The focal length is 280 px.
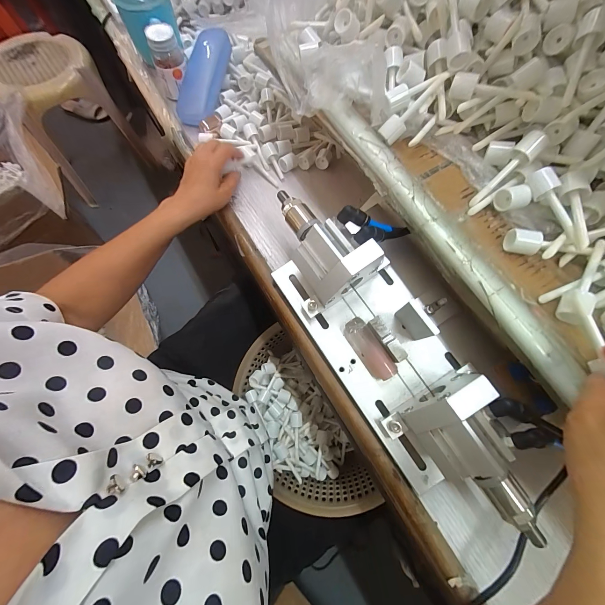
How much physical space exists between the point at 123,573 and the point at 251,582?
8.8cm

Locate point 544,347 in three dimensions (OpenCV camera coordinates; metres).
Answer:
(0.187, 0.035, 0.216)

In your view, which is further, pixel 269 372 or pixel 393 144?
pixel 269 372

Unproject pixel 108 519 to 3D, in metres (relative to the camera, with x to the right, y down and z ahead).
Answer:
(-0.101, 0.113, 0.145)

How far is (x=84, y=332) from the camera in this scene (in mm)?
216

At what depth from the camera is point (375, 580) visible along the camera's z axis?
795 millimetres

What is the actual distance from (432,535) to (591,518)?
168 mm

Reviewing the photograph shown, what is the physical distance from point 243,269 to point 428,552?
1.043 meters

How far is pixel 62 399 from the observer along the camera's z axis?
0.620 ft

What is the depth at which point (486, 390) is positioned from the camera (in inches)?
8.87

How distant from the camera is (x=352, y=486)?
469 millimetres

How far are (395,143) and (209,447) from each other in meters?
0.345

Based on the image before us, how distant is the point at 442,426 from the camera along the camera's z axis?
0.237m

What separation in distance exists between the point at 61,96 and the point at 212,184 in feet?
3.534

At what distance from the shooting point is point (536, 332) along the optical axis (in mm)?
219

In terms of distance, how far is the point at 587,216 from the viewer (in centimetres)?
24.6

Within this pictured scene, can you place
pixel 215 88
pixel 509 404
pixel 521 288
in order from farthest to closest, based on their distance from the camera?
pixel 215 88
pixel 521 288
pixel 509 404

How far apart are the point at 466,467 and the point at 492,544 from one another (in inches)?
4.92

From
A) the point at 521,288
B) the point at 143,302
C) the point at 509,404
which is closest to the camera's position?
the point at 509,404

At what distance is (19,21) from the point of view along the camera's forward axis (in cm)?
118.5

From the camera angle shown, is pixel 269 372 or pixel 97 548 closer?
pixel 97 548

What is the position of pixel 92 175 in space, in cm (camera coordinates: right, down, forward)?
(-105.4, -63.9, 140.2)

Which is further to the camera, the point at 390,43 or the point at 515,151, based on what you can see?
the point at 390,43
